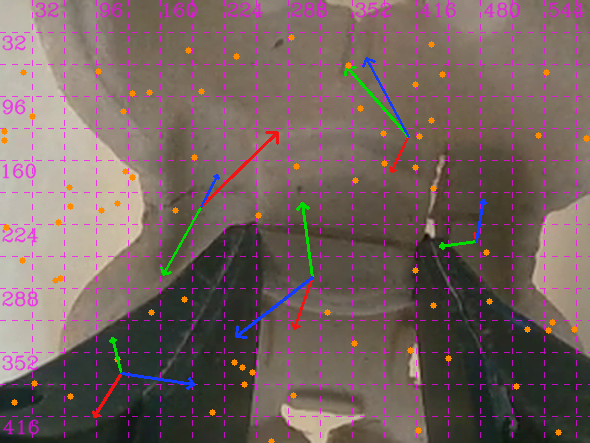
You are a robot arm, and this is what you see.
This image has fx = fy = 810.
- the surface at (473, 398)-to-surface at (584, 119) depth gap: 4.3 cm.
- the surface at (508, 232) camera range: 14.1 cm.
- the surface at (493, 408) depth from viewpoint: 7.6 cm.
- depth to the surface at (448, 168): 13.7 cm.
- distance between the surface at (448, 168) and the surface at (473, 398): 5.9 cm.
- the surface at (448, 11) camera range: 14.4 cm.
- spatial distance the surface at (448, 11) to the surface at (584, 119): 3.3 cm.
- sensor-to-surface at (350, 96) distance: 14.0 cm.
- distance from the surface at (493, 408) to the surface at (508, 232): 7.0 cm.
